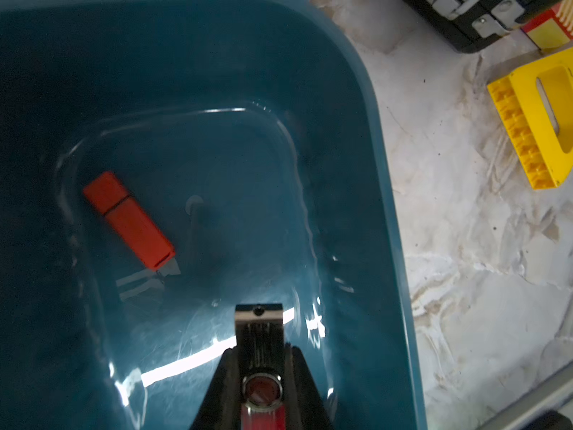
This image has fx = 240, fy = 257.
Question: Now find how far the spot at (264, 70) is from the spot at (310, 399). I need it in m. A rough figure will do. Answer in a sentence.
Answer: The vector from the spot at (310, 399) to the spot at (264, 70) has a length of 0.12 metres.

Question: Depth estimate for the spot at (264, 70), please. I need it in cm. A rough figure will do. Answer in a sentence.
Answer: From the lens, the spot at (264, 70) is about 11 centimetres away.

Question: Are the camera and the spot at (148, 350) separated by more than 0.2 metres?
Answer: no

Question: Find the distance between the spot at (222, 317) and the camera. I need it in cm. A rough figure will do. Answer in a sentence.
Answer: The spot at (222, 317) is at a depth of 14 centimetres.

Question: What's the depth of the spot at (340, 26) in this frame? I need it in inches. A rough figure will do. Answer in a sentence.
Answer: Relative to the camera, the spot at (340, 26) sits at a depth of 7 inches.

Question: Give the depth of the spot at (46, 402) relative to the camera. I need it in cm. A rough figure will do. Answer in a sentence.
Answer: From the lens, the spot at (46, 402) is about 9 centimetres away.

